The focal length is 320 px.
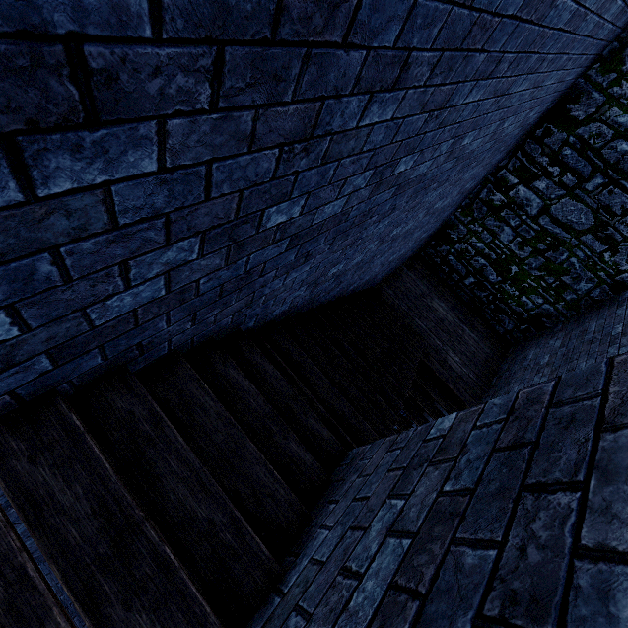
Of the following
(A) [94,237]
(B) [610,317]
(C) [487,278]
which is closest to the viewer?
(A) [94,237]

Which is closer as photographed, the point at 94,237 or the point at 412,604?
the point at 412,604

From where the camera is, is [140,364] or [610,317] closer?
[140,364]

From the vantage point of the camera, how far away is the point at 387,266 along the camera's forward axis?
754 centimetres

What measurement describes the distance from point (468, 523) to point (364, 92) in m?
1.83

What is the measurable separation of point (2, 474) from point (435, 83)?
309 cm

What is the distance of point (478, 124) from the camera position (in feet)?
11.4

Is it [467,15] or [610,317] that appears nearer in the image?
[467,15]

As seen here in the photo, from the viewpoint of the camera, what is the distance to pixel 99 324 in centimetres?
146

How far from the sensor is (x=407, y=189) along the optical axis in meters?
3.47

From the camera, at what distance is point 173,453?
1.79 metres

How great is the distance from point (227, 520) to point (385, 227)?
11.8ft

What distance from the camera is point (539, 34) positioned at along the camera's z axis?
2666 millimetres

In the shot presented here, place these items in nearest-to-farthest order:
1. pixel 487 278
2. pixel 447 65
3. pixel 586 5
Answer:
pixel 447 65 → pixel 586 5 → pixel 487 278

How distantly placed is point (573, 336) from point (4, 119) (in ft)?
30.4

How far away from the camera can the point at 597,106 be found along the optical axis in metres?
6.08

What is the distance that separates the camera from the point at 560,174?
22.7ft

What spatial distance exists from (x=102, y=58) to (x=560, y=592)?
4.96 ft

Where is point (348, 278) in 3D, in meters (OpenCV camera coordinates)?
(0.55, -0.57, 5.06)

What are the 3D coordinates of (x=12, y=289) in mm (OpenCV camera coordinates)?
(-965, -79, 1007)

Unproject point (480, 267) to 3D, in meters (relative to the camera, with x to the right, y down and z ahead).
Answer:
(4.75, -1.32, 9.00)

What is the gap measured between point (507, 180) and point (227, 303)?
8089 mm

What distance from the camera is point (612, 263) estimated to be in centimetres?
704
